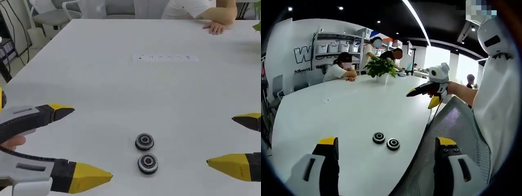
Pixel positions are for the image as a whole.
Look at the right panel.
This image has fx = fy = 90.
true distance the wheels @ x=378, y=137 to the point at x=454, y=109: 298 mm
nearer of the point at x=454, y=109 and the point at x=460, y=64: the point at x=454, y=109
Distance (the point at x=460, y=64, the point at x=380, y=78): 5783 mm
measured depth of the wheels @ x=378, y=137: 267 mm
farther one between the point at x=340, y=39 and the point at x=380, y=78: the point at x=340, y=39
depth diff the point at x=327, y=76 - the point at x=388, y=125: 606 mm
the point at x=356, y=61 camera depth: 2735 mm
